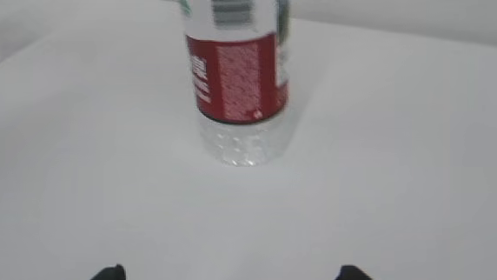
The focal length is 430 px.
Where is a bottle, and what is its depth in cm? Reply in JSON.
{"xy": [236, 36], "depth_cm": 22.9}
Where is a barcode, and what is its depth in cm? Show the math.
Position in the image: (232, 13)
Edge pixels: (213, 14), (253, 14)
Apparent span = 253 − 213 = 40 px
True span ≈ 2.1 cm
Depth = focal length × true span / apparent span = 430 × 2.1 / 40 = 22.6 cm
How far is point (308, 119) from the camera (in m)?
0.33
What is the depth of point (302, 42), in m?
0.41
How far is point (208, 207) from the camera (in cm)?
26.6
